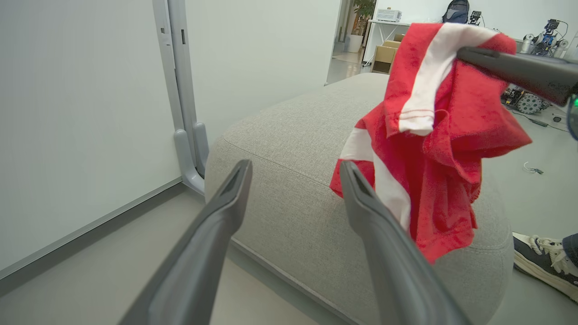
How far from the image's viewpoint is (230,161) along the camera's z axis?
0.415 meters

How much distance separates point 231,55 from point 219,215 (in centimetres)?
74.0

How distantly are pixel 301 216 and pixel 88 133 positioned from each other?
483 millimetres

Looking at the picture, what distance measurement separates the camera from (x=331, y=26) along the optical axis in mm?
1196

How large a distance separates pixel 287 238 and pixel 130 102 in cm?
47.3

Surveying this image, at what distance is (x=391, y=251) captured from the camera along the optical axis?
0.064 meters

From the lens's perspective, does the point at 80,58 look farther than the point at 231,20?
No

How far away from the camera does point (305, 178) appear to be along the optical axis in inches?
13.82

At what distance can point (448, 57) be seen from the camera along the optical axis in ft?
0.570

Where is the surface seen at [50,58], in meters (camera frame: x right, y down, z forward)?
(-0.426, -0.172, 0.363)

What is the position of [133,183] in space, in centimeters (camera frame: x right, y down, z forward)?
(-41.6, 7.8, 57.4)

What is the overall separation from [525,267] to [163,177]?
1.068m

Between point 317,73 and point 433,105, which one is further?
point 317,73

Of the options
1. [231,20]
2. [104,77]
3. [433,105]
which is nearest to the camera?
[433,105]

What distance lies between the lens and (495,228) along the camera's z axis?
0.275 m

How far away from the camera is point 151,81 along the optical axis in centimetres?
52.9

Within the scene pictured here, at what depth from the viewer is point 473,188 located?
0.178 meters

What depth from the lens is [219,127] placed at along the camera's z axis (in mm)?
771

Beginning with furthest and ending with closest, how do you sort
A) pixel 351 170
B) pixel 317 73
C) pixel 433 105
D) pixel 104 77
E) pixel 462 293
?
pixel 317 73, pixel 104 77, pixel 462 293, pixel 433 105, pixel 351 170

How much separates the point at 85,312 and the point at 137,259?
5.37 inches

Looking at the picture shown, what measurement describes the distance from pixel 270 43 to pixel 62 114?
2.192ft

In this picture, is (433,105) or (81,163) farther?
(81,163)

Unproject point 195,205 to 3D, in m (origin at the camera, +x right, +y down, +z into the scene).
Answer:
(-0.300, 0.161, 0.699)
